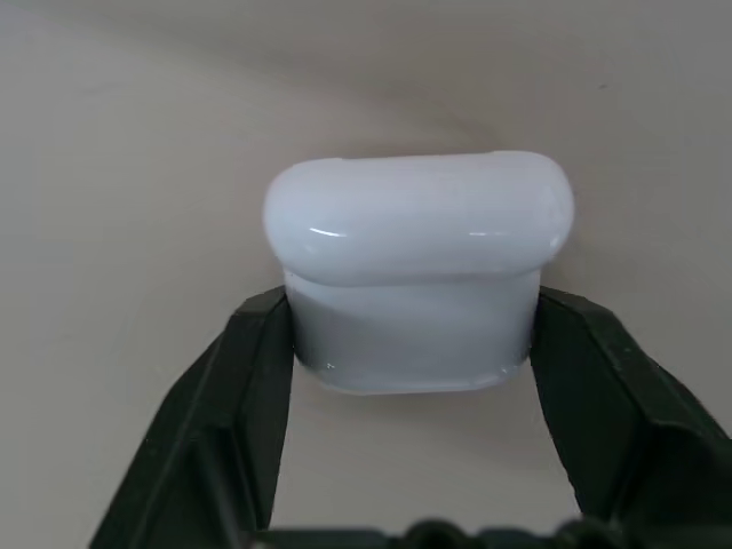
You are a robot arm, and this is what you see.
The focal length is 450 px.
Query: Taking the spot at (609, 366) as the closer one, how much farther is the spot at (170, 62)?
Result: ~20 millimeters
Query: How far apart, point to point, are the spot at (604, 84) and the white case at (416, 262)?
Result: ~52 millimeters
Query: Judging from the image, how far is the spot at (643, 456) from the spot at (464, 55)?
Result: ~73 millimeters
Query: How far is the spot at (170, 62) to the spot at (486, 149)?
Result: ~64 millimeters
